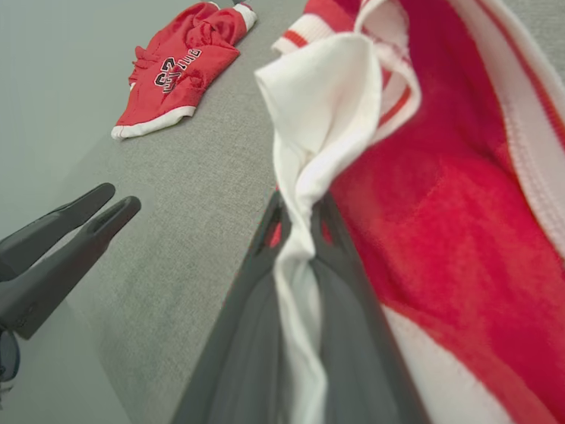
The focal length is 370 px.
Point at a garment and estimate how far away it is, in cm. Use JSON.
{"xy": [187, 54], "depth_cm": 39.6}
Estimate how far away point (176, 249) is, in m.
0.262
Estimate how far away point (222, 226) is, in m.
0.248
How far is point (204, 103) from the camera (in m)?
0.371
